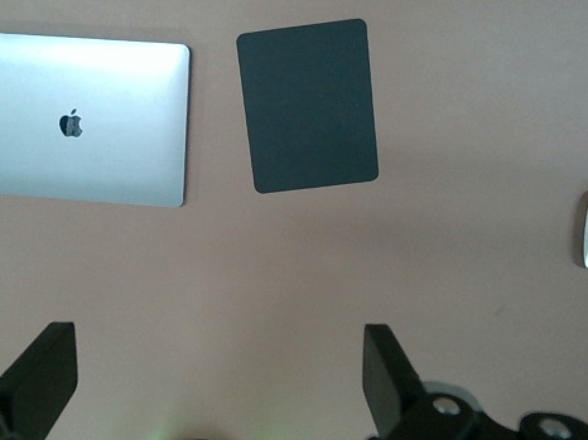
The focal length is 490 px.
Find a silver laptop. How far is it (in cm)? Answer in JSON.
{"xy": [64, 117], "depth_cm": 63.5}
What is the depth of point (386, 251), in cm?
66.1
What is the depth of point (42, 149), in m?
0.644
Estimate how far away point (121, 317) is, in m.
0.689
